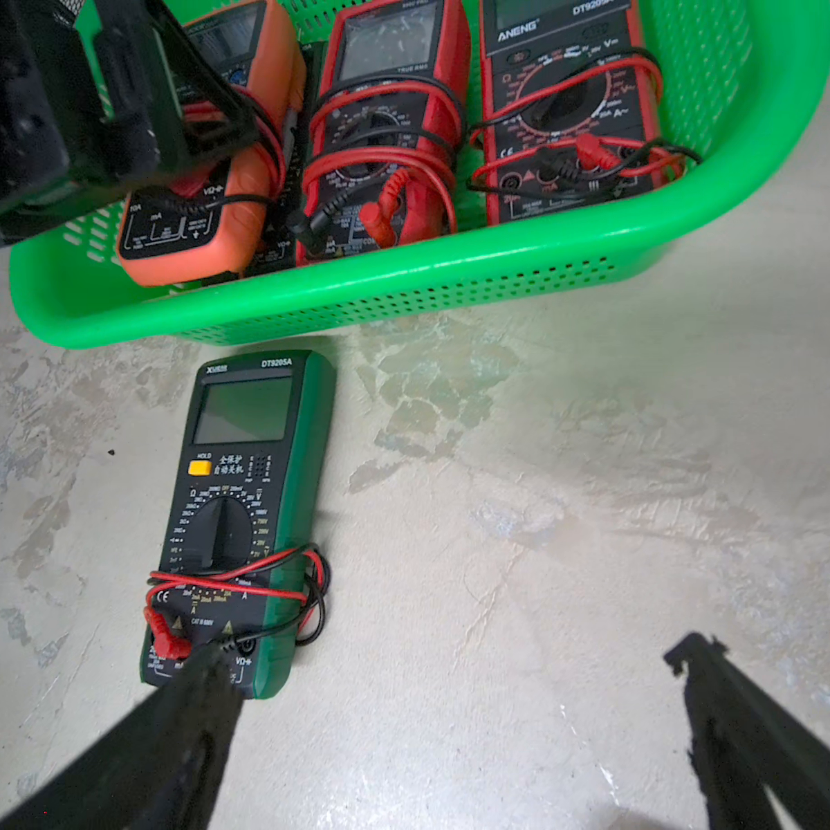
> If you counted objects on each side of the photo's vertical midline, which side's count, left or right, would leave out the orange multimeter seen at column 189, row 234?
right
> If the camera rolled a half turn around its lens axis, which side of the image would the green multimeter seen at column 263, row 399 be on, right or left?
right
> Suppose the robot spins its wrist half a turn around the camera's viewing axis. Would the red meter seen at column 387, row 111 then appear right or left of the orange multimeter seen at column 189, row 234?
left
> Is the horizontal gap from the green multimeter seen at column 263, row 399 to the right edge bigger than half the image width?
yes
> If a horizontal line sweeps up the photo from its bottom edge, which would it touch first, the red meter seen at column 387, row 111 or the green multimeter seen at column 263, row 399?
the green multimeter
